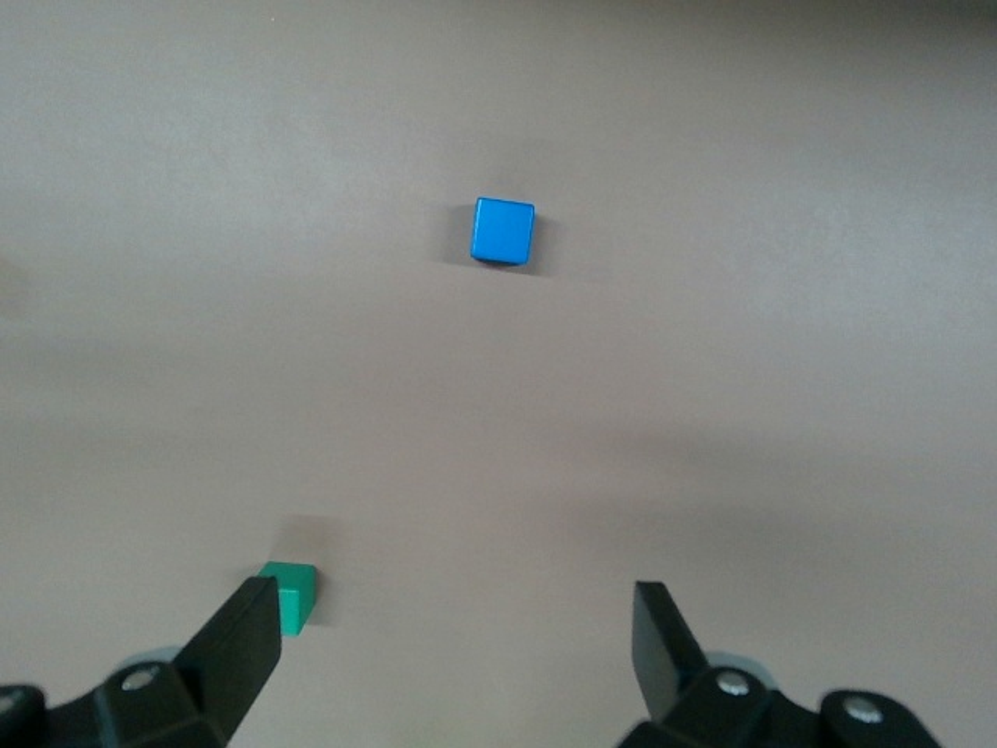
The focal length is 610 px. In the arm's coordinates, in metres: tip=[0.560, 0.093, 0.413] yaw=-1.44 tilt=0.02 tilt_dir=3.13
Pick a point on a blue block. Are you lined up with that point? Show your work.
Blue block: at (503, 222)
Going straight down, the gripper lands at: (488, 378)
Offset right in the image ≈ 0.016 m
Offset up in the image ≈ 0.140 m
Image right, in the arm's axes = (cos(yaw), sin(yaw)) = (cos(-1.44), sin(-1.44)) = (0.130, -0.991)
Image up, in the arm's axes = (-sin(yaw), cos(yaw)) = (0.991, 0.130)
Move = offset right × image right + offset up × image up = 0.016 × (0.130, -0.991) + 0.140 × (0.991, 0.130) = (0.141, 0.002) m
New position = tip + move = (0.560, 0.093) + (0.141, 0.002) = (0.701, 0.095) m
Distance to move = √(0.141² + 0.002²) = 0.141 m
Lined up (within 0.02 m)? 0.141 ≥ 0.02, so no
